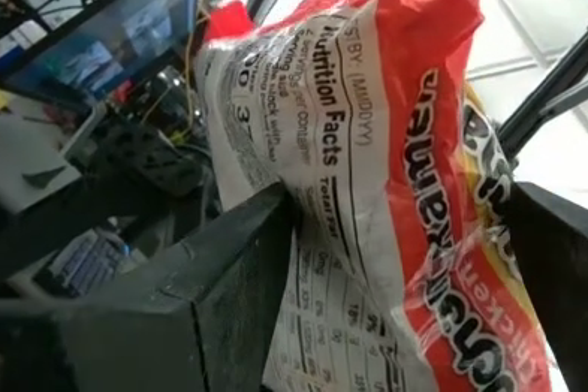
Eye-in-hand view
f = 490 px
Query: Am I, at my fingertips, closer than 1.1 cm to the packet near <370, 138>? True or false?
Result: false
